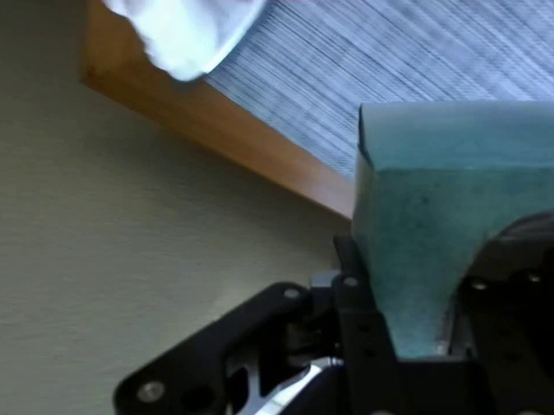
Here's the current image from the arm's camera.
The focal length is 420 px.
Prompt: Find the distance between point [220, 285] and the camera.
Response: 49.7 centimetres

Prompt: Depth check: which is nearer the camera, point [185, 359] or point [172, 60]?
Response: point [185, 359]

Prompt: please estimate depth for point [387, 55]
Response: 32.4 centimetres

